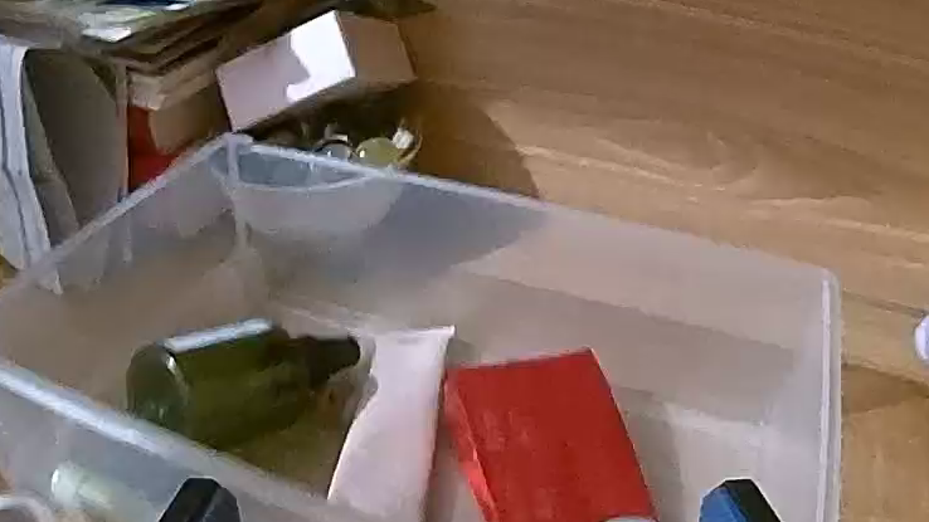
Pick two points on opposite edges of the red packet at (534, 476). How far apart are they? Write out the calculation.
Physical size: about 5.8 cm
Edges: (474, 501), (630, 438)
Size in the image = sqrt((630 - 474)^2 + (501 - 438)^2) = 168 px
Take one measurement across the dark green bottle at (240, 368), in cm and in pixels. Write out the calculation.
Physical size: about 4.0 cm
Edges: (231, 326), (257, 440)
Size in the image = sqrt((257 - 231)^2 + (440 - 326)^2) = 117 px
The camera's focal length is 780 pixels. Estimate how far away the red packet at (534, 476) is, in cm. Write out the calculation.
Distance from the camera = focal length * physical size / size in the image = 780 * 5.8 / 168 = 26.9 cm
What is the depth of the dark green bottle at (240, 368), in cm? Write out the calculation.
Distance from the camera = focal length * physical size / size in the image = 780 * 4.0 / 117 = 26.7 cm
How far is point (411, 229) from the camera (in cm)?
31.3
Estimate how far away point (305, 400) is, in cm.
27.1
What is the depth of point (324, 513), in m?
0.169
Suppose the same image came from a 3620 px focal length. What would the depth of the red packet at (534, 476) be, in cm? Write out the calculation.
Distance from the camera = focal length * physical size / size in the image = 3620 * 5.8 / 168 = 125.0 cm
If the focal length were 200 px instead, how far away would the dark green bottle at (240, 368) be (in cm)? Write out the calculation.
Distance from the camera = focal length * physical size / size in the image = 200 * 4.0 / 117 = 6.8 cm
